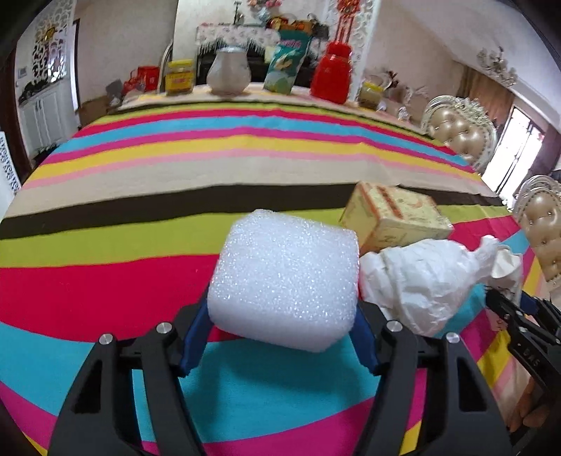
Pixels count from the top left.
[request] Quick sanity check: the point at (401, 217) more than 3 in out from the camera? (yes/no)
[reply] Yes
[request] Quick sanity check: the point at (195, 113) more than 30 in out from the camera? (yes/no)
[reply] No
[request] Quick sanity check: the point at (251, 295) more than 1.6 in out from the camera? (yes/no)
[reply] Yes
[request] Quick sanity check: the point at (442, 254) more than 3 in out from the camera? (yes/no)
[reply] Yes
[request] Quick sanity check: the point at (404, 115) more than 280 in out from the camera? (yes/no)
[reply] No
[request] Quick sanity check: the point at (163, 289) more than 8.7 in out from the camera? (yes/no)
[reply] No
